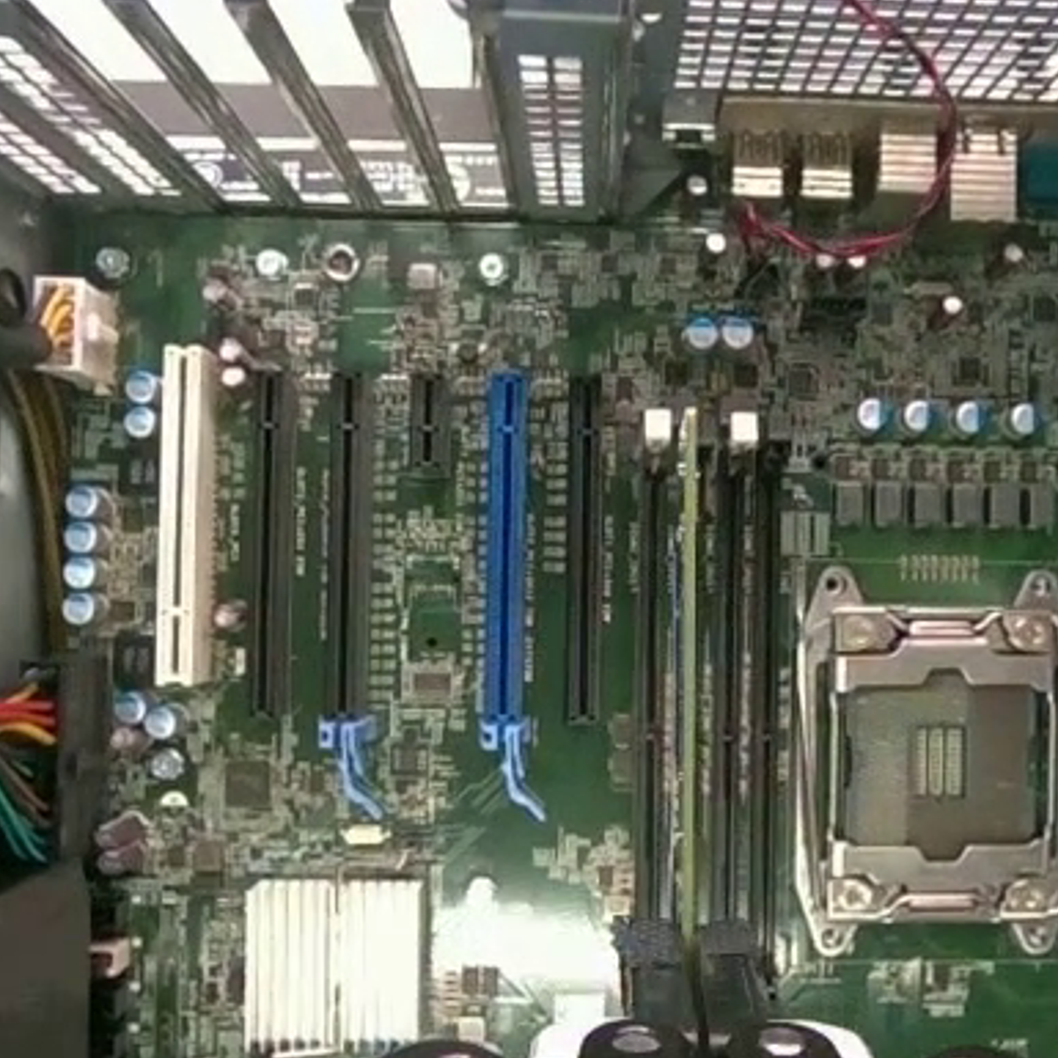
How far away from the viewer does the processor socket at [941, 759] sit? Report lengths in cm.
It's 29.1 cm away.
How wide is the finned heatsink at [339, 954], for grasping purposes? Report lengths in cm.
Just about 4.6 cm.
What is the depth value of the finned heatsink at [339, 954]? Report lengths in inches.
Roughly 10.9 in from the viewpoint.
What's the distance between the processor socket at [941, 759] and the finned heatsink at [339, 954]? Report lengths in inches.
Approximately 6.5 in.
